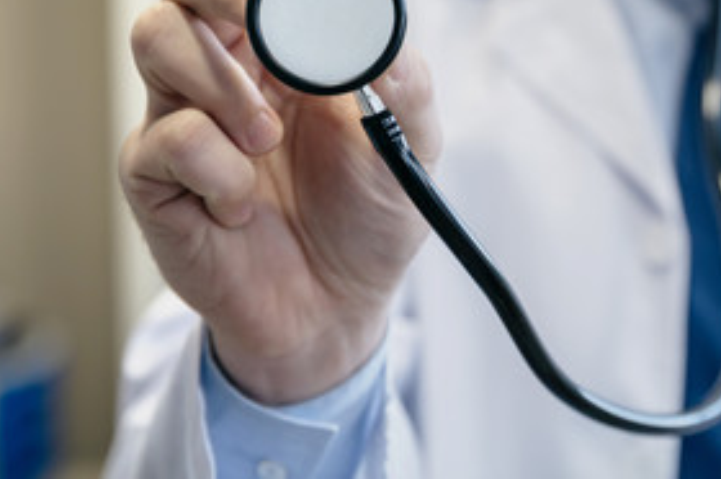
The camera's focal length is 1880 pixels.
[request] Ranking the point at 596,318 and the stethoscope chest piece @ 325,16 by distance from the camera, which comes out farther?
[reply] The point at 596,318.
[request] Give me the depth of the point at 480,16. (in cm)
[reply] About 86.9 cm.
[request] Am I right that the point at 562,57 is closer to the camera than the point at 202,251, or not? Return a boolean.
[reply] False
